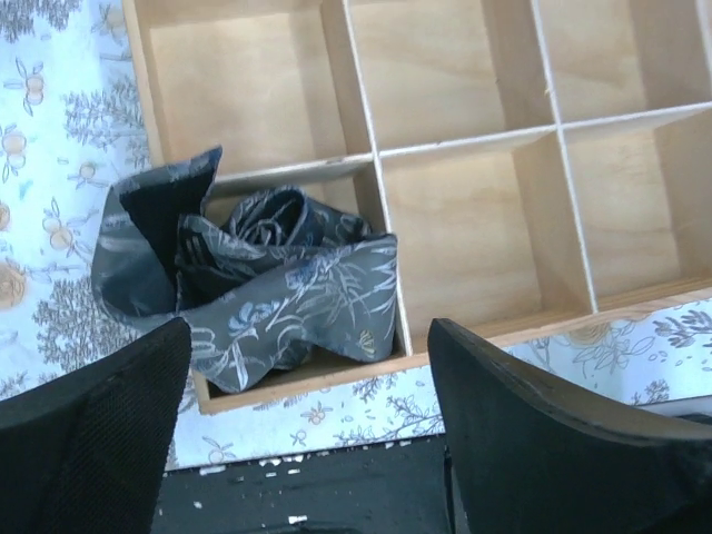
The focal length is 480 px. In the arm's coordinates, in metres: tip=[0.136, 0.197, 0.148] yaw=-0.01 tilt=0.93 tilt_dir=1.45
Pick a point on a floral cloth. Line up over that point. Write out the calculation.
Floral cloth: pixel (278, 280)
Where the gripper would land: (289, 320)
Error right in the image ≈ -0.005 m
Error up in the image ≈ 0.017 m
Image right, in the arm's axes = (cos(yaw), sin(yaw)) = (cos(-0.01), sin(-0.01)) = (1.000, -0.010)
Image up, in the arm's axes = (-sin(yaw), cos(yaw)) = (0.010, 1.000)
Move = error right × image right + error up × image up = -0.005 × (1.000, -0.010) + 0.017 × (0.010, 1.000) = (-0.005, 0.017) m
New position = tip + move = (0.136, 0.197) + (-0.005, 0.017) = (0.131, 0.214) m
Length of the move = √((-0.005)² + 0.017²) = 0.018 m
Lined up before the move (within 0.02 m)? 0.018 < 0.02, so yes
